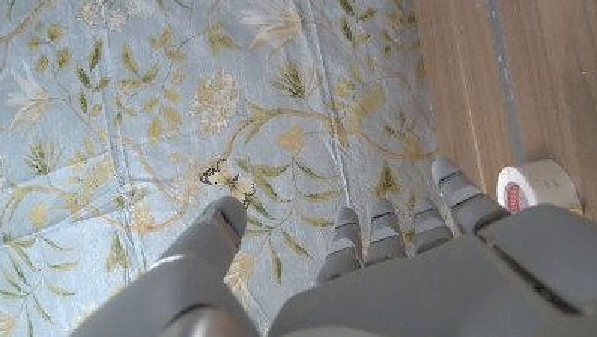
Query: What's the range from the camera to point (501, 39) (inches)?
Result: 11.1 inches
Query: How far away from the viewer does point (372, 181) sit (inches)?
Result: 20.4 inches
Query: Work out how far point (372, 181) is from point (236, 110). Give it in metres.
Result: 0.233 metres
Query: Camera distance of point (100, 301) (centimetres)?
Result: 54.3 centimetres
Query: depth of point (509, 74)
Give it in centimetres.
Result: 27.9 centimetres
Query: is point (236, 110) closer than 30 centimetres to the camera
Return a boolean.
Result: false
